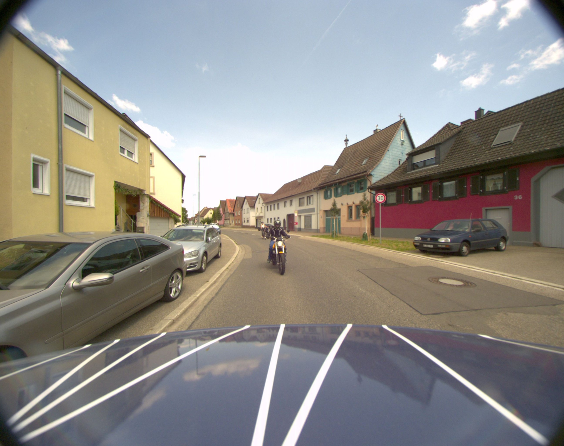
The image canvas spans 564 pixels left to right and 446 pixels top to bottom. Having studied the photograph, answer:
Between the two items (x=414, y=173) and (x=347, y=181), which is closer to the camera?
(x=414, y=173)

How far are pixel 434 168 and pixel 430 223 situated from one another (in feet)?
12.3

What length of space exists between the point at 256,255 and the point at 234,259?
1474 mm

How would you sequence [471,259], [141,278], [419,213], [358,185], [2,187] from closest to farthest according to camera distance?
[141,278]
[2,187]
[471,259]
[419,213]
[358,185]

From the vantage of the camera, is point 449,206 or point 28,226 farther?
point 449,206

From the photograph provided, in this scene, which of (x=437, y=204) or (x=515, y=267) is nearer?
(x=515, y=267)

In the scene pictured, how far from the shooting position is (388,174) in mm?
19438

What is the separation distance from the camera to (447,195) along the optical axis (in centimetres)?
1289

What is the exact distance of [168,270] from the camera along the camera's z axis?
3.89 m

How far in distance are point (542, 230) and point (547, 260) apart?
3678 millimetres

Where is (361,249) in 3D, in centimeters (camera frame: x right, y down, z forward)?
(454, 138, 1143)

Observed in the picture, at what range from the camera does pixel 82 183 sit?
307 inches

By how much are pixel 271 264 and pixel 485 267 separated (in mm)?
7056

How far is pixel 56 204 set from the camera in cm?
657

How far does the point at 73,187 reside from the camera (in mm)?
7417

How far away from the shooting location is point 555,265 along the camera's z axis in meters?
6.35

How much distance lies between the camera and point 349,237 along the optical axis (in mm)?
18929

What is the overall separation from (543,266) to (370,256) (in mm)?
5098

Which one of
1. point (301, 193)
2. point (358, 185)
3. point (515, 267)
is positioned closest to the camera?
point (515, 267)

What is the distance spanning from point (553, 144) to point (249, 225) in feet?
176

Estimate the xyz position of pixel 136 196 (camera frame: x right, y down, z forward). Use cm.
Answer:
(-897, -175, 1212)

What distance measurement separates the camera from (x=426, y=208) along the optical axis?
45.7 ft

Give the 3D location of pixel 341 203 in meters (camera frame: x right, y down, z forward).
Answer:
(6.67, -2.51, 22.71)
